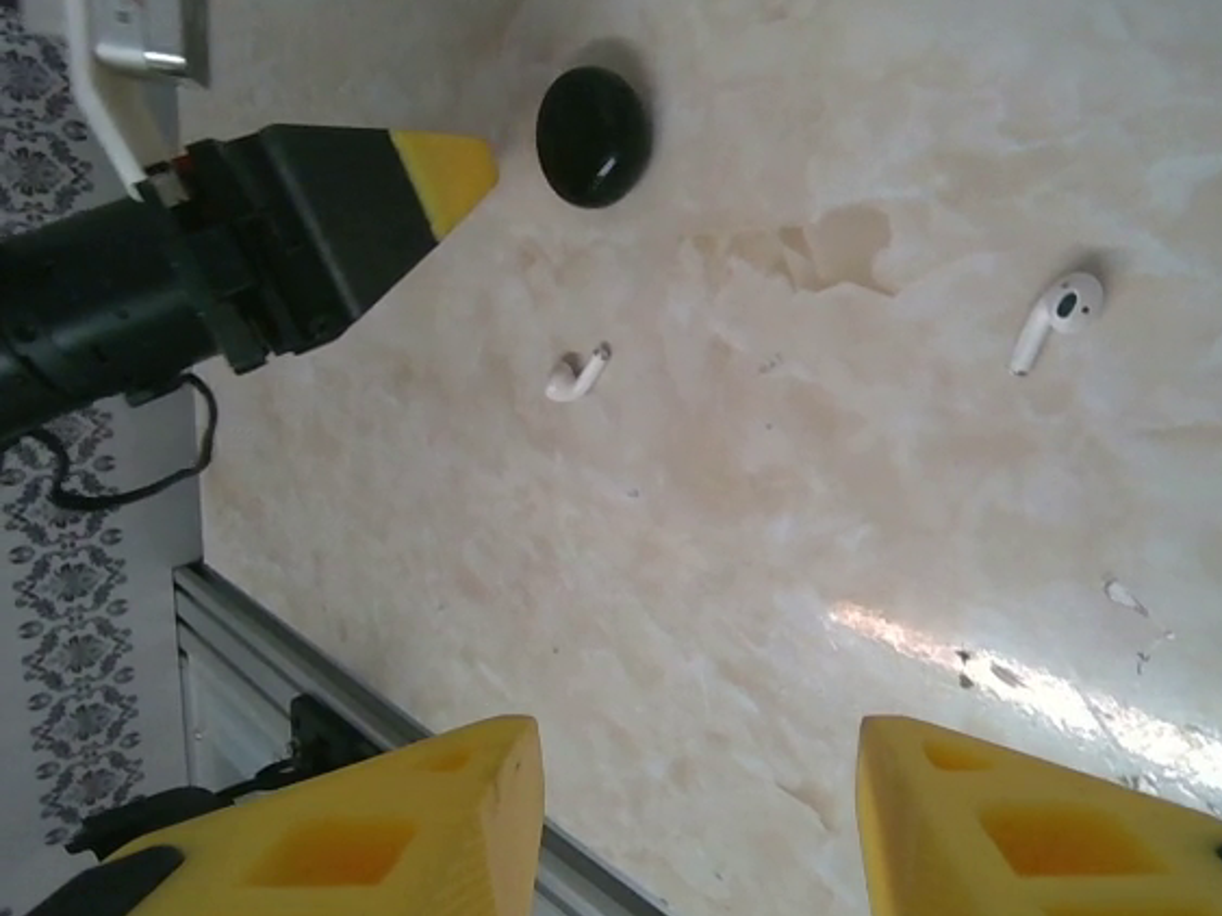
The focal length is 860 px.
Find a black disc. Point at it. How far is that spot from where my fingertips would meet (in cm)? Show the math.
Where the fingertips would meet: pixel (700, 757), depth ≈ 9.3 cm
Black disc: pixel (595, 122), depth ≈ 29.9 cm
Ahead = object depth − fingertip depth = 29.9 − 9.3 = 20.6 cm
Right of the fingertips ≈ -3.5 cm
Down from the fingertips ≈ -14.5 cm
Straight-line distance = √(ahead² + right² + down²) = √(20.6² + (-3.5)² + (-14.5)²) = 25.4 cm
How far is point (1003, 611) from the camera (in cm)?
24.8
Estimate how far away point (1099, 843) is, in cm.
6.9
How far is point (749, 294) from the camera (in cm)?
29.1
